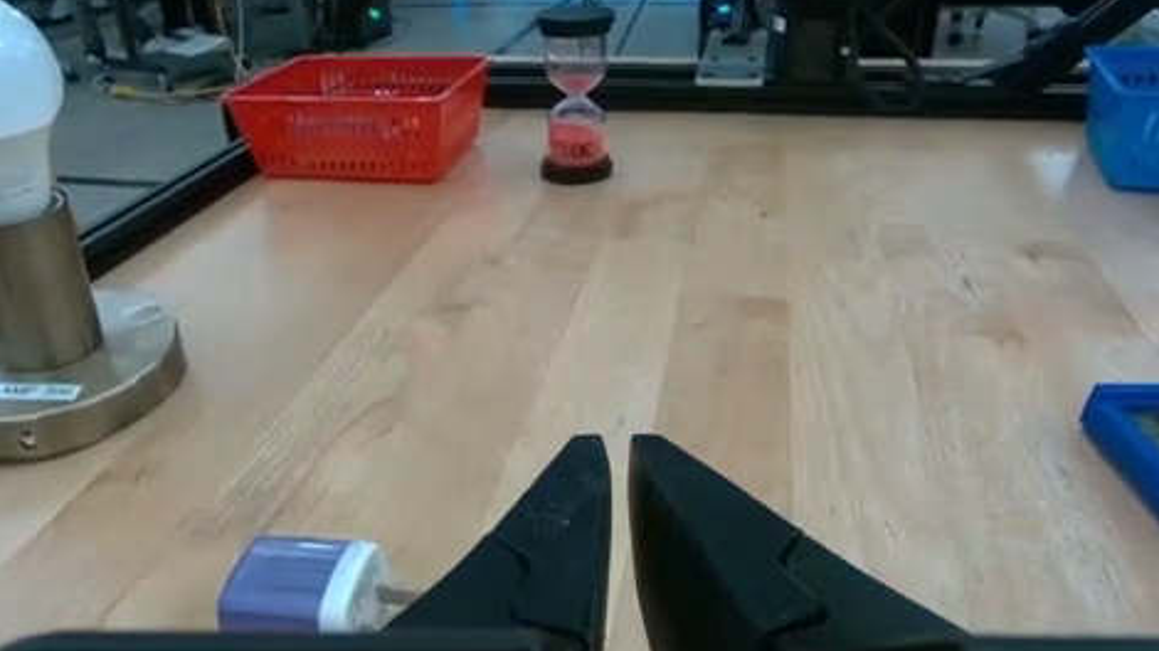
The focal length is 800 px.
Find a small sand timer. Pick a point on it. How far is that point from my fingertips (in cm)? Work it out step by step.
Where the fingertips would meet: at (610, 461), depth ≈ 11.0 cm
Small sand timer: at (575, 25), depth ≈ 45.7 cm
Forward = object depth - fingertip depth = 45.7 - 11.0 = 34.7 cm
Right of the fingertips ≈ 1.3 cm
Down from the fingertips ≈ -18.9 cm
Distance = sqrt(forward^2 + right^2 + down^2) = sqrt(34.7^2 + 1.3^2 + (-18.9)^2) = 39.5 cm
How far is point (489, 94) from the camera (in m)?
0.650
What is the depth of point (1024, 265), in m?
0.376
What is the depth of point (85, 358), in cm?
31.3
